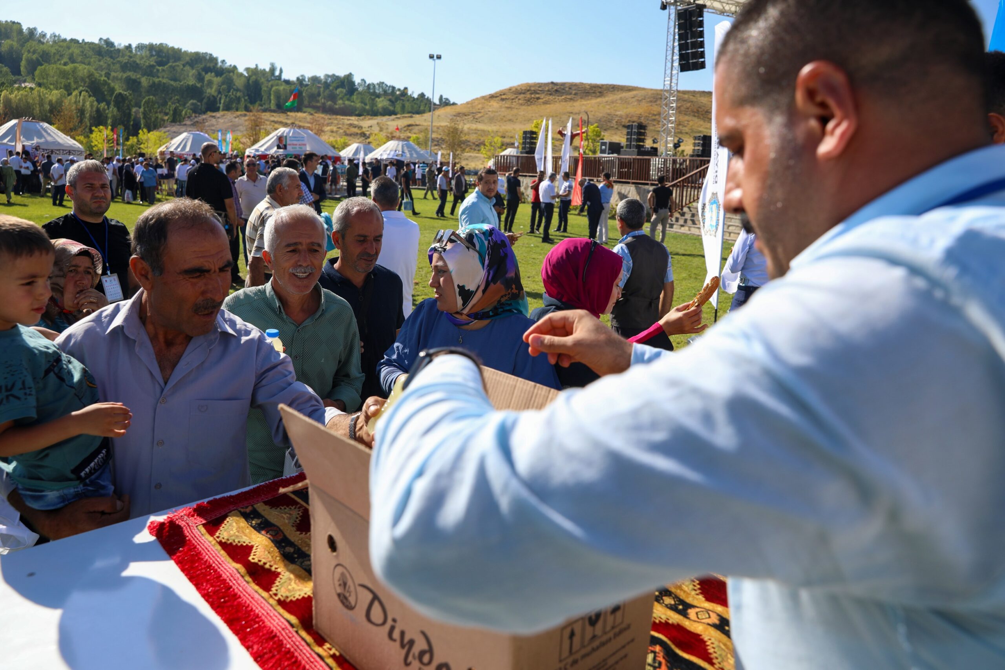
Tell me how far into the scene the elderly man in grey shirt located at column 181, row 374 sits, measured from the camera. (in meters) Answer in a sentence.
It's 1.82 meters away.

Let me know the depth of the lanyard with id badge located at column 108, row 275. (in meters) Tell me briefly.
2.75 meters, roughly.

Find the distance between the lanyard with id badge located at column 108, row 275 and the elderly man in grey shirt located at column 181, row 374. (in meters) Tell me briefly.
Straight line: 1.14 meters.

